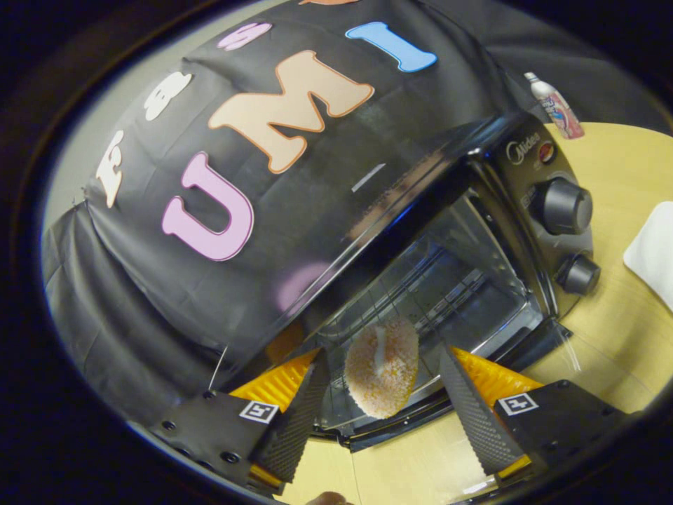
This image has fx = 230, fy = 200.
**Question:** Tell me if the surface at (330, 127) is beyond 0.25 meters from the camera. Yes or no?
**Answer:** yes

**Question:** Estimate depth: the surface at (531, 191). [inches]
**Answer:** Approximately 2.8 inches.

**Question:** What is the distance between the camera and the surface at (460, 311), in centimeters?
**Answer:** That's 20.9 centimeters.

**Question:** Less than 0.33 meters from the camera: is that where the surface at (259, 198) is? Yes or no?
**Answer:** no

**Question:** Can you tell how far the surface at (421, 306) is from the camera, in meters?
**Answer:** Maybe 0.261 meters.

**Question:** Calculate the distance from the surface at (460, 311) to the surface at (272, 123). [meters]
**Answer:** About 0.610 meters, straight-line.

